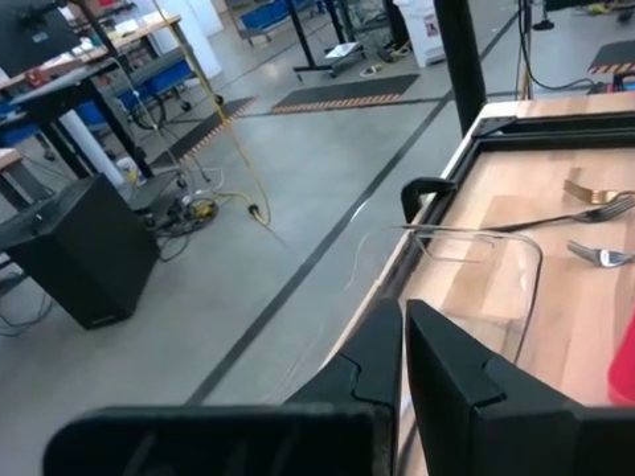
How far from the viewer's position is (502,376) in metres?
0.063

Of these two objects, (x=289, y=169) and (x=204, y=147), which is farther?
(x=204, y=147)

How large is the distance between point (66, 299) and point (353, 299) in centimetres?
206.9

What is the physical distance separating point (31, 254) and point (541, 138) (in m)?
2.118

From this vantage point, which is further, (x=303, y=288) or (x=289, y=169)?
(x=289, y=169)

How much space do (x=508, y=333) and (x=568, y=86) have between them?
2.605 metres

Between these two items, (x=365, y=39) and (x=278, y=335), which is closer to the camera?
(x=278, y=335)

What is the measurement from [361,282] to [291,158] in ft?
8.975

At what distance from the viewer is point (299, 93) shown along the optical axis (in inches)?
170.56

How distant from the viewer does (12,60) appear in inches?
97.01

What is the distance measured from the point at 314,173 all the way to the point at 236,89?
2.902 m

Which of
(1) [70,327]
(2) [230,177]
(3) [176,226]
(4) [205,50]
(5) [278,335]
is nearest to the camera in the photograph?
(5) [278,335]

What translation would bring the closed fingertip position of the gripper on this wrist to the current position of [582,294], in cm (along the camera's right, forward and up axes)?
(23.8, 28.5, -3.5)

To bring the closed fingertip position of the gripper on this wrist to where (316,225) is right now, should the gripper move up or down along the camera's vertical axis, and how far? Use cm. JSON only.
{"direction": "up", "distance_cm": 8.8}

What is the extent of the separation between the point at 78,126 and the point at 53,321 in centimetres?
152.8

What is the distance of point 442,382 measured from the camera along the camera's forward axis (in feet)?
0.228

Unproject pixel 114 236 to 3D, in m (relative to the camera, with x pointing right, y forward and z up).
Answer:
(-1.042, 2.335, 0.009)

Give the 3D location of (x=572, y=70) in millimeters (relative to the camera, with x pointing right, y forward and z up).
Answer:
(1694, 2676, 1116)

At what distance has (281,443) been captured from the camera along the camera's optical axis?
0.035m

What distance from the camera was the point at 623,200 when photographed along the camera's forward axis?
0.465 m

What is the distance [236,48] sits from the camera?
6089 millimetres

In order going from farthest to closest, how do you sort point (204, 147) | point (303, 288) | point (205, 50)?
1. point (205, 50)
2. point (204, 147)
3. point (303, 288)

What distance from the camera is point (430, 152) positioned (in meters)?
2.516

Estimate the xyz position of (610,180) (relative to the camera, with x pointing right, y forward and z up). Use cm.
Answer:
(37.1, 50.4, 7.3)

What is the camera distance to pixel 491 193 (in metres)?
0.572

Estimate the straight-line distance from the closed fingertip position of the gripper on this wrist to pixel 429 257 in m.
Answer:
0.428

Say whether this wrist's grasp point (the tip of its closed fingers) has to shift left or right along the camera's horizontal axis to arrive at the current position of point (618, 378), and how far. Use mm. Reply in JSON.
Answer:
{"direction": "right", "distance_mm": 178}
